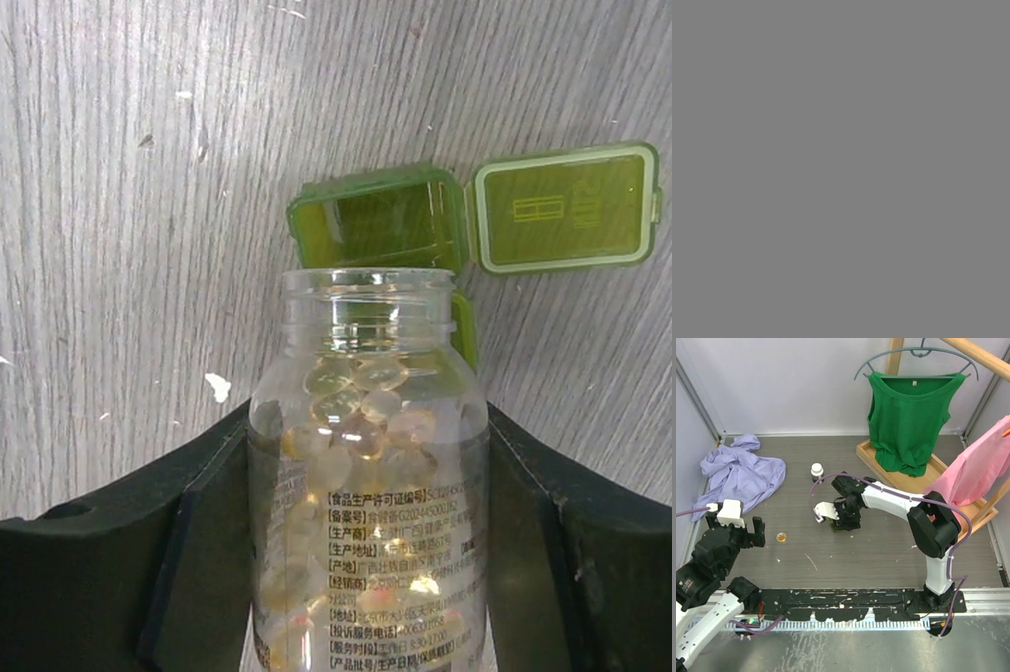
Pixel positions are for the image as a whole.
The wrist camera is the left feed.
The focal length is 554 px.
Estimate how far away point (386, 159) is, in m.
0.14
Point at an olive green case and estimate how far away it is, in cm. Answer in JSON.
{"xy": [378, 224], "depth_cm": 12.9}
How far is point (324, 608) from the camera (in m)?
0.10
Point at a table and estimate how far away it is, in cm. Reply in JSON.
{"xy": [77, 208], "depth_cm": 14.2}
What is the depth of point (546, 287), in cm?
16.3
